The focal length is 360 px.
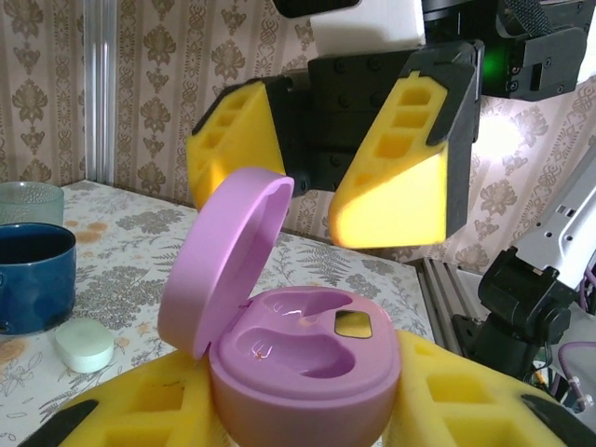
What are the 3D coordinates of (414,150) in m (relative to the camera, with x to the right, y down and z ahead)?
(0.032, -0.021, 0.103)

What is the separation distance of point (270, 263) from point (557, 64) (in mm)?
459

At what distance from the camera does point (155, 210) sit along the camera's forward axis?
695mm

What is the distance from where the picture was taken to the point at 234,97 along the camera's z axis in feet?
0.535

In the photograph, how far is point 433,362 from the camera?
72mm

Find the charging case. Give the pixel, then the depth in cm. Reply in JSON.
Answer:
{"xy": [303, 358], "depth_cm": 7.3}

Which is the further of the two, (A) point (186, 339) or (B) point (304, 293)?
(B) point (304, 293)

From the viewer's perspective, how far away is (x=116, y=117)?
2.513 ft

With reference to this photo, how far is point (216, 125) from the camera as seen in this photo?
0.511 ft

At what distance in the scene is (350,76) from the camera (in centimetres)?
16.1

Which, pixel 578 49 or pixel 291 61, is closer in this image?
pixel 578 49

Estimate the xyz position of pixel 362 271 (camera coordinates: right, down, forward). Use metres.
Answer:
(0.108, 0.083, 0.638)

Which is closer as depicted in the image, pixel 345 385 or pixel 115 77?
pixel 345 385

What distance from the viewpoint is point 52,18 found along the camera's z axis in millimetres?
612

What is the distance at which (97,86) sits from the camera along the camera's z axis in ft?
2.379

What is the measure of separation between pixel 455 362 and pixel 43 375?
1.229ft

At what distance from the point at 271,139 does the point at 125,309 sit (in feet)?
1.137

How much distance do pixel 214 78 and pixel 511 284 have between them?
2.017 feet

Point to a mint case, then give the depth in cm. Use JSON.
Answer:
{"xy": [84, 345], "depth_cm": 32.9}
